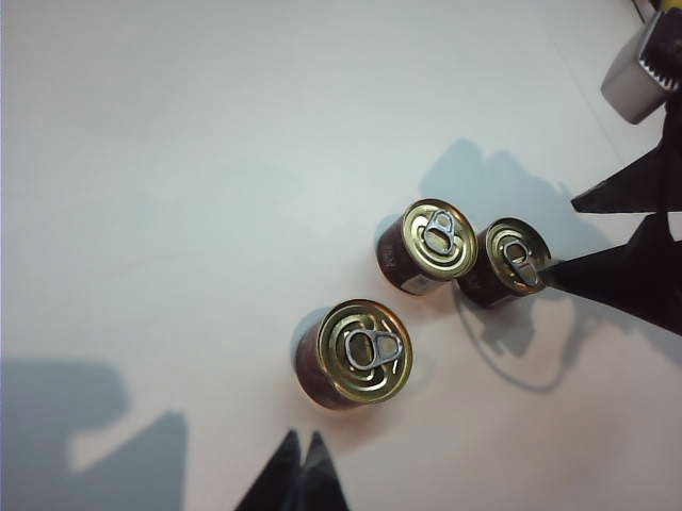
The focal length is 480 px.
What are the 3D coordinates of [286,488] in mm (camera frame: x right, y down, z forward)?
(-11, 40, 84)

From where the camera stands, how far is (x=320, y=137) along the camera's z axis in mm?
335

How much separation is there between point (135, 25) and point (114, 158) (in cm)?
10.1

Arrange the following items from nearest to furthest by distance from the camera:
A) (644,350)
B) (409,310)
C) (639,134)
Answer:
(409,310)
(644,350)
(639,134)

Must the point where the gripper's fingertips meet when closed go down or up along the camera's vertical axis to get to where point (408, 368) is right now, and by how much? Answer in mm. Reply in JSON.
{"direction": "down", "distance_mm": 20}

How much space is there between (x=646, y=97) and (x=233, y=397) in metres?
0.247

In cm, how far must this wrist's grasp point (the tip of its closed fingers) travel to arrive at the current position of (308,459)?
16.8

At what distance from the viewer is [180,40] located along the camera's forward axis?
1.045ft

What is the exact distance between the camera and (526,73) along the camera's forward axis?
1.546 feet

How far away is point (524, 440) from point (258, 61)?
309 mm

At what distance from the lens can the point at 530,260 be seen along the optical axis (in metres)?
0.320

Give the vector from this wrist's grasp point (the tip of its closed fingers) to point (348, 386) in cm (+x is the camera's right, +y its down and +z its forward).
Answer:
(0.9, 2.5, 13.9)

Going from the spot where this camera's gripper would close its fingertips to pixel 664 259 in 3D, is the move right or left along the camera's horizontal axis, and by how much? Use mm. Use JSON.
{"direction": "right", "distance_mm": 156}

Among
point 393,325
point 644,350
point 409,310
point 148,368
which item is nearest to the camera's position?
point 148,368

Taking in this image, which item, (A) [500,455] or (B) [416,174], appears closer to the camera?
(A) [500,455]

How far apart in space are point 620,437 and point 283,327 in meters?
0.252

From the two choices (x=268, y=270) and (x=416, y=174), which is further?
(x=416, y=174)

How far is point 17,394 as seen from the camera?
21.1cm

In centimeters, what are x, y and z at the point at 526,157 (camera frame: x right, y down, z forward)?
(15.3, -8.7, 42.1)

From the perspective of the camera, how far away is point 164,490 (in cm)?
21.9

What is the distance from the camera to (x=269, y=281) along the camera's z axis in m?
0.278

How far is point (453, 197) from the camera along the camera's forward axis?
14.39 inches

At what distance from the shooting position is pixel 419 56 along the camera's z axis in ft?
1.358

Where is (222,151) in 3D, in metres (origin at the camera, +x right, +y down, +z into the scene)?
(-0.079, -0.065, 0.299)

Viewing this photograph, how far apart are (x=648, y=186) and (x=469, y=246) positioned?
11.3 centimetres

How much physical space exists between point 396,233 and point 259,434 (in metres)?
0.136

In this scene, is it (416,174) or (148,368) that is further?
(416,174)
